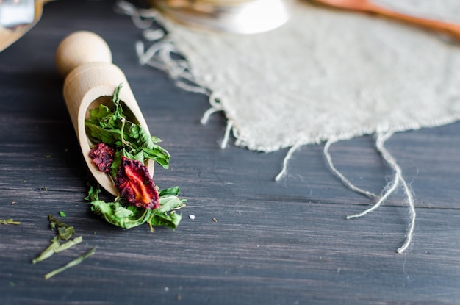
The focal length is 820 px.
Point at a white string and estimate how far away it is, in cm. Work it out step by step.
Pixel: (403, 183)
Endpoints: (386, 133), (409, 245)
Span in pixels = √((409 - 386)² + (245 - 133)²) = 114 px
Actual span ≈ 5.2 cm
Distance from the camera = focal length × actual span / span in pixels = 820 × 5.2 / 114 = 37.4 cm
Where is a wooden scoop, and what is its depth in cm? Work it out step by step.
Pixel: (94, 90)
Endpoints: (78, 32), (117, 194)
Span in pixels = √((117 - 78)² + (194 - 32)²) = 167 px
Actual span ≈ 7.1 cm
Distance from the camera = focal length × actual span / span in pixels = 820 × 7.1 / 167 = 34.9 cm
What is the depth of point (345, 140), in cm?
38.9
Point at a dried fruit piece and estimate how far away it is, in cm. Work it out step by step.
Pixel: (137, 184)
Endpoints: (121, 157), (153, 208)
Span in pixels = √((153 - 121)² + (208 - 157)²) = 60 px
Actual span ≈ 2.4 cm
Distance from the camera = focal length × actual span / span in pixels = 820 × 2.4 / 60 = 32.8 cm
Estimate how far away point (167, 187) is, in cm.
35.4
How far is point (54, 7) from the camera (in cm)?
47.9
